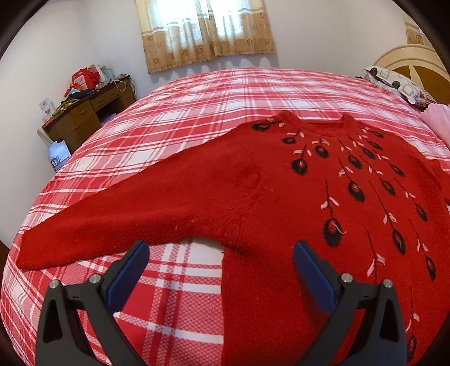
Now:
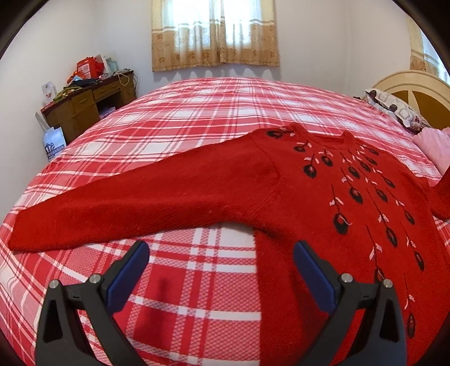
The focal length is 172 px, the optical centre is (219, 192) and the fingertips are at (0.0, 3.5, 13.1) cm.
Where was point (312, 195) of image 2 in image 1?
[300, 196]
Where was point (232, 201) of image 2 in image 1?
[202, 212]
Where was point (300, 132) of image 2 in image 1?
[291, 120]
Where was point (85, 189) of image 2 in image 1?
[77, 206]
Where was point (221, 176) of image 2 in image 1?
[197, 183]
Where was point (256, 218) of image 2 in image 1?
[223, 234]
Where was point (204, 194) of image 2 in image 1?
[178, 205]
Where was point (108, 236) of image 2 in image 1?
[94, 252]
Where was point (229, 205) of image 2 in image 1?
[197, 218]
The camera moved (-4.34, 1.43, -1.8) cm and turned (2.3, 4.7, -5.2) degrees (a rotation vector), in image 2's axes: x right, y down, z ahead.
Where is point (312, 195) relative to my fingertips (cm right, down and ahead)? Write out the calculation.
In image 1: (300, 196)
Lens distortion: too large to triangulate
Depth by eye ≈ 17.6 cm
Right of the camera ≈ 10.6 cm
Down from the camera ≈ 0.3 cm
From the fingertips = (right, down, depth) − fingertips = (10.6, 0.3, 17.6) − (0.0, 3.5, 13.1) = (10.6, -3.2, 4.5) cm
Between the fingers? no
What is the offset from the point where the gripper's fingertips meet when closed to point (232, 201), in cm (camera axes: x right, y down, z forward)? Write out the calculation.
In image 1: (202, 212)
Lens distortion: small
Corrected for the turn = (202, 212) rotated by (-2.3, -4.7, 5.2) degrees = (185, 217)
Parallax in x = 185 − 232 = -47 px
Pixels from centre = 185 − 219 = -34 px
Depth = (focal length × move right − pixels from centre × move ahead) ÷ parallax = (172 × (-4.34) − (-34) × (-1.8)) ÷ (-47) = (-746.48 − 61.2) ÷ (-47) = -807.68 ÷ (-47) = 17.2 cm
Right of the camera = (x − centre x) × depth ÷ focal length = (232 − 219) × 17.2 ÷ 172 = 1.3 cm
Down from the camera = (y − centre y) × depth ÷ focal length = (201 − 192) × 17.2 ÷ 172 = 0.9 cm
From the fingertips = (right, down, depth) − fingertips = (1.3, 0.9, 17.2) − (0.0, 3.5, 13.1) = (1.3, -2.6, 4.1) cm
Between the fingers? no
